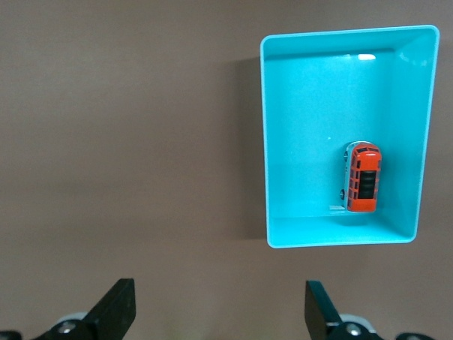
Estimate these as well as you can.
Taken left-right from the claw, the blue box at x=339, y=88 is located 18 centimeters right.
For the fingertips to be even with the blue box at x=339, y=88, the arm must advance 36 centimeters.
